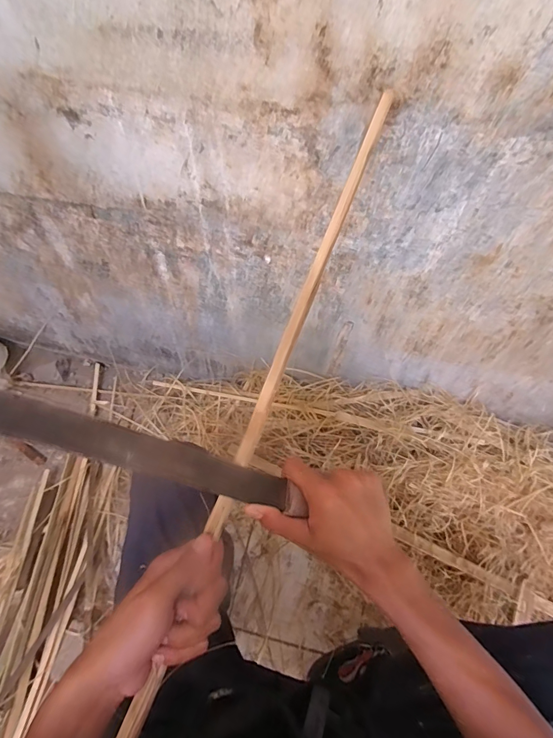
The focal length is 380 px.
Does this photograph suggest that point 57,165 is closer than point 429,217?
No

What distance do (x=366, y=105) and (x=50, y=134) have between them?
0.52 meters

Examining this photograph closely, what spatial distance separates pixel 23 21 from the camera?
1.738 ft

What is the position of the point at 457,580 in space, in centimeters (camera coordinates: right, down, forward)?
(41.3, 48.3, 86.1)

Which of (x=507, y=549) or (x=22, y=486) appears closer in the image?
(x=507, y=549)

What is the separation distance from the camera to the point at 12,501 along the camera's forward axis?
0.98m

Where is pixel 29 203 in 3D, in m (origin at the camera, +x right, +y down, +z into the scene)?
(-0.497, -0.331, 0.782)

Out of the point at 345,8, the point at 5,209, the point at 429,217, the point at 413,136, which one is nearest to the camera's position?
the point at 345,8

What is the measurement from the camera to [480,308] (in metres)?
0.73

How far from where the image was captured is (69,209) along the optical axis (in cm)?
77.0

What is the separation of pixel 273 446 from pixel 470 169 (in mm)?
751

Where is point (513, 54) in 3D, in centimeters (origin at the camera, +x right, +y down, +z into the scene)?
(26.8, -35.4, 44.5)

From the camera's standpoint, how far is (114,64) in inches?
21.49

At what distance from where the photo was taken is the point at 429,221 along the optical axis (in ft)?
2.05

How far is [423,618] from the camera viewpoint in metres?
0.34

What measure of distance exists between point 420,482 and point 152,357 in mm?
806

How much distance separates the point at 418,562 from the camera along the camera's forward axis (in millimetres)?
883

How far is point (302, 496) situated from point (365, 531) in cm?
6.7

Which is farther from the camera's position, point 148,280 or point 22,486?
point 22,486

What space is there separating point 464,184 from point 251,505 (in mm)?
540

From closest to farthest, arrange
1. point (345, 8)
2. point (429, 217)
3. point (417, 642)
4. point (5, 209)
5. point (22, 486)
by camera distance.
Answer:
point (417, 642) → point (345, 8) → point (429, 217) → point (5, 209) → point (22, 486)

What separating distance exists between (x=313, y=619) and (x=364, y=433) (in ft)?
1.44

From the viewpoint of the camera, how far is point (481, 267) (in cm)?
66.3
